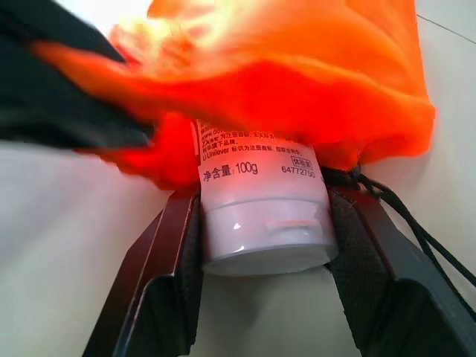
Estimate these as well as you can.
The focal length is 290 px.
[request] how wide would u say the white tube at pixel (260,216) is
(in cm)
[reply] 3.5 centimetres
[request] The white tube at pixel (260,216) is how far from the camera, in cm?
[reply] 7.1 centimetres
